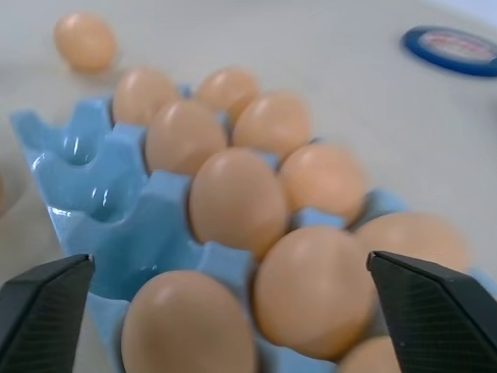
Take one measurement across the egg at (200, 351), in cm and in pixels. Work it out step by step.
True span ~ 4.0 cm
Endpoints: (121, 351), (255, 351)
Span in pixels = 255 - 121 = 134 px
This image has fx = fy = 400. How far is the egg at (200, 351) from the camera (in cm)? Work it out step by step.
Depth = focal length * true span / span in pixels = 400 * 4.0 / 134 = 11.9 cm
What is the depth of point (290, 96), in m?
0.217
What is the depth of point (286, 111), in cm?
20.9
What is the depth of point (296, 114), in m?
0.210
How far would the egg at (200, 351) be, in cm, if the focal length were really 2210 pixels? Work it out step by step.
Depth = focal length * true span / span in pixels = 2210 * 4.0 / 134 = 66.0 cm
